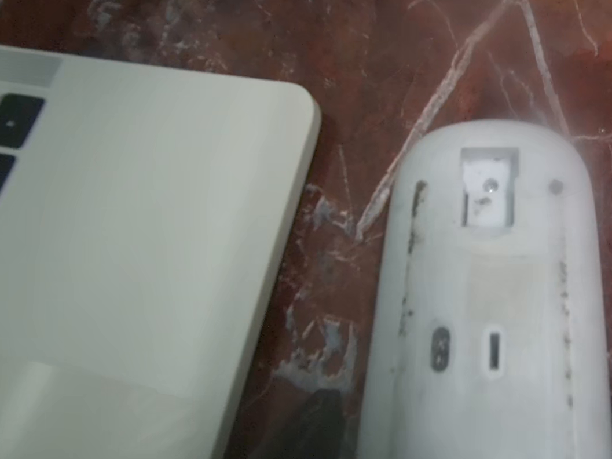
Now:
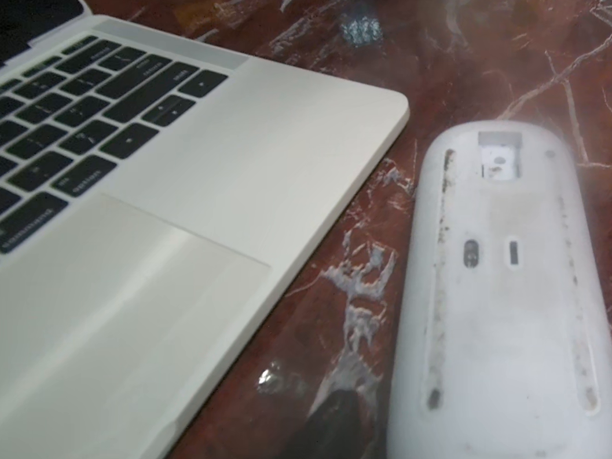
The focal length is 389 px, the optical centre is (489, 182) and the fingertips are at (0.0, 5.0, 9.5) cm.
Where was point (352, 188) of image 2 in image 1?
[276, 254]
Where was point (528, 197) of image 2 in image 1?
[519, 262]
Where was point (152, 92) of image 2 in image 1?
out of view
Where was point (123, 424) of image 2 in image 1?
out of view
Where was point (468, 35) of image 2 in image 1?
out of view
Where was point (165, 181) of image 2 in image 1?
[17, 298]
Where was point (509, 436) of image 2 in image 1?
out of view
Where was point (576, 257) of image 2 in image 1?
[577, 358]
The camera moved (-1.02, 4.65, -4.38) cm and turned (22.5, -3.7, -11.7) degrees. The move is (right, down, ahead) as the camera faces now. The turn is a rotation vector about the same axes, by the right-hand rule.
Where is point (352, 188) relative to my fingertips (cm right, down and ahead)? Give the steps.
Same point in image 1: (276, 254)
Lens distortion: small
Without the rotation = (276, 254) rotated by (-22.5, 3.7, 11.7) degrees = (253, 376)
Parallax in y = 376 - 188 = 188 px
Pixels from centre = 376 - 182 = 194 px
Depth = (focal length · move down - pixels from centre · move ahead) / parallax = (389 · 4.65 - 194 · (-4.38)) / 188 = (1808.85 - (-849.72)) / 188 = 2658.57 / 188 = 14.1 cm
Right of the camera = (x - centre x) · depth / focal length = (352 - 489) · 14.1 / 389 = -5.0 cm
Down from the camera = (y - centre y) · depth / focal length = (188 - 182) · 14.1 / 389 = 0.2 cm
Offset = (right, down, depth) - fingertips = (-5.0, 0.2, 14.1) - (0.0, 5.0, 9.5) = (-5.0, -4.8, 4.6) cm
If I closed now, would that point be between the fingertips? no
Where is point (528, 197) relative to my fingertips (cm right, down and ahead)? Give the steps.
Same point in image 1: (519, 262)
Lens distortion: small
Without the rotation = (519, 262) rotated by (-22.5, 3.7, 11.7) degrees = (515, 454)
Parallax in y = 454 - 197 = 257 px
Pixels from centre = 454 - 182 = 272 px
Depth = (focal length · move down - pixels from centre · move ahead) / parallax = (389 · 4.65 - 272 · (-4.38)) / 257 = (1808.85 - (-1191.36)) / 257 = 3000.21 / 257 = 11.7 cm
Right of the camera = (x - centre x) · depth / focal length = (528 - 489) · 11.7 / 389 = 1.2 cm
Down from the camera = (y - centre y) · depth / focal length = (197 - 182) · 11.7 / 389 = 0.5 cm
Offset = (right, down, depth) - fingertips = (1.2, 0.5, 11.7) - (0.0, 5.0, 9.5) = (1.2, -4.5, 2.2) cm
If I closed now, would that point be between the fingertips? no
